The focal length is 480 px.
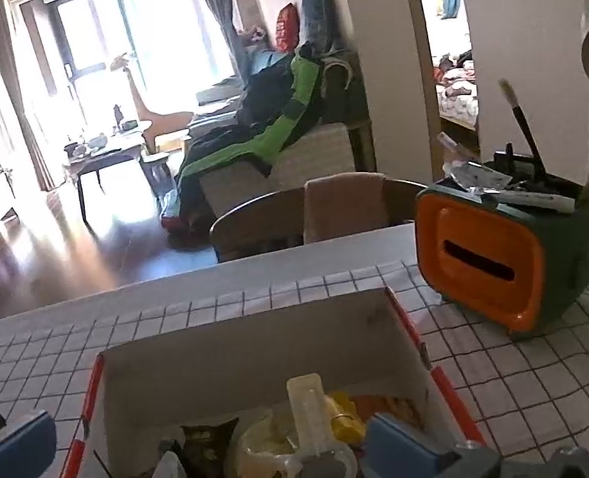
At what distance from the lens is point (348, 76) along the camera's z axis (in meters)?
2.146

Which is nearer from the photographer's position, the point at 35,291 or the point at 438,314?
the point at 438,314

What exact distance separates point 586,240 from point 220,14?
4625 millimetres

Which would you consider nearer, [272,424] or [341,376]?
[272,424]

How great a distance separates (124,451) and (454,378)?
339 mm

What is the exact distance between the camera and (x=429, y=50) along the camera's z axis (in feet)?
7.082

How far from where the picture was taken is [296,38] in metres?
3.080

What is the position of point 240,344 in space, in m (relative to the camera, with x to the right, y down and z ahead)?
(-0.050, 0.098, 0.440)

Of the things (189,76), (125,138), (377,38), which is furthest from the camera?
(189,76)

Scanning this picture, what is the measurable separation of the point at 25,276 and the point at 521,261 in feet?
10.511

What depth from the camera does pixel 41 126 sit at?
4381mm

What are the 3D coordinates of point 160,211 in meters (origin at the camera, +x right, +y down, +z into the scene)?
(-0.978, -0.213, 3.438)

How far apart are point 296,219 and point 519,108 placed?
557mm

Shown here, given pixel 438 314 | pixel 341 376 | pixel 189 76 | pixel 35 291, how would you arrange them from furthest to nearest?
pixel 189 76 > pixel 35 291 > pixel 438 314 > pixel 341 376

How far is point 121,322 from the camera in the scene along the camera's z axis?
662mm

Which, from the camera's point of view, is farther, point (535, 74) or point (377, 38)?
point (377, 38)

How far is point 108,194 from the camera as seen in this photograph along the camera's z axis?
12.999ft

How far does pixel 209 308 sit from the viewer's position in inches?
26.04

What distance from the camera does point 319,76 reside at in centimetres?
210.3

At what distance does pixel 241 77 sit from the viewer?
15.053ft

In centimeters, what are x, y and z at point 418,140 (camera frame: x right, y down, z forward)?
(63.0, -50.3, 233.4)

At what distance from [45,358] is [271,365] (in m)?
0.375

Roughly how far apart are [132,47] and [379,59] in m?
3.260
